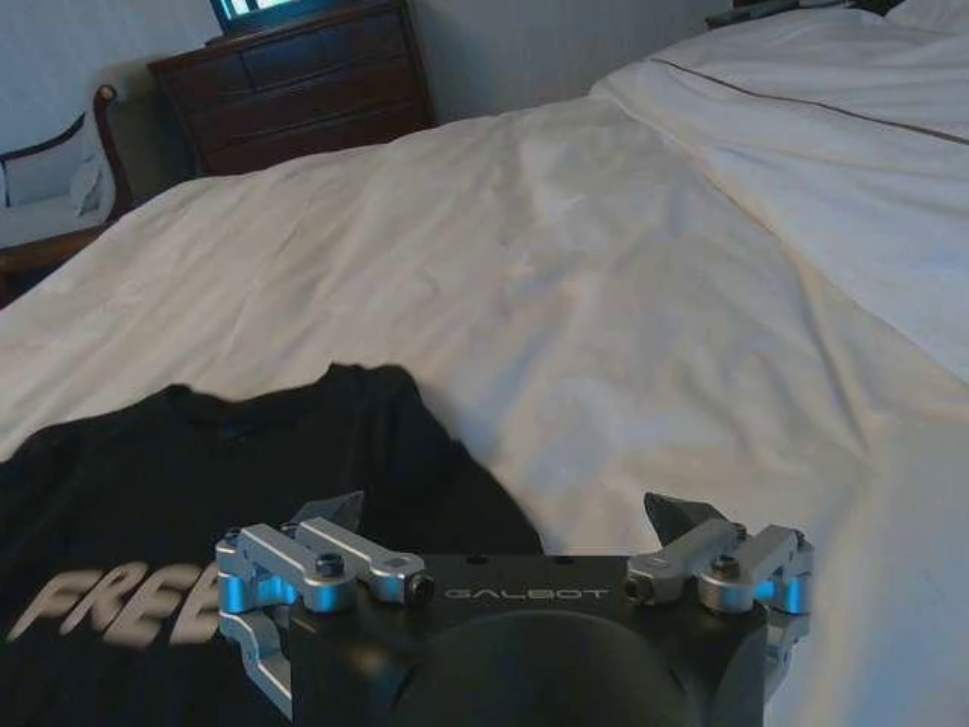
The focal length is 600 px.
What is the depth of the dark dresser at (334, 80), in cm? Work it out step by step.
Real size ~ 111.3 cm
Edge pixels: (182, 122), (419, 57)
Apparent size = sqrt((419 - 182)**2 + (122 - 57)**2) = 246 px
Depth = focal length * real size / apparent size = 600 * 111.3 / 246 = 271.5 cm
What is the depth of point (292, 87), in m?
2.609
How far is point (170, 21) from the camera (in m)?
2.865
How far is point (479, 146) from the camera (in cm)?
110.9
